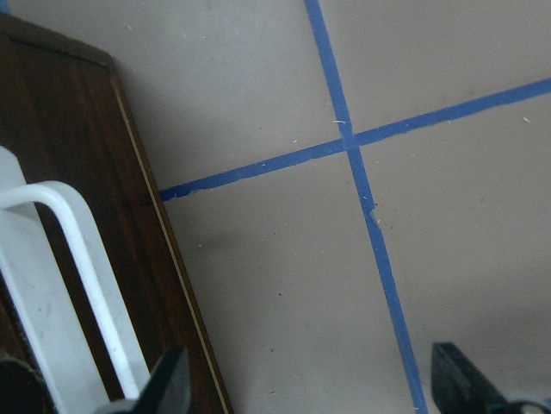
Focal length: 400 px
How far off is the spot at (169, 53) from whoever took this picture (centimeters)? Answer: 31.1 cm.
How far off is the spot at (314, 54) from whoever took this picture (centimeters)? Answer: 29.7 cm.
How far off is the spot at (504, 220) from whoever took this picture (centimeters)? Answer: 29.9 cm.
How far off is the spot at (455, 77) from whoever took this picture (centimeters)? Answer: 28.6 cm.
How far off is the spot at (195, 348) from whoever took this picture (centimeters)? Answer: 31.9 cm.
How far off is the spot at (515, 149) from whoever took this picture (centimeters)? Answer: 28.9 cm.
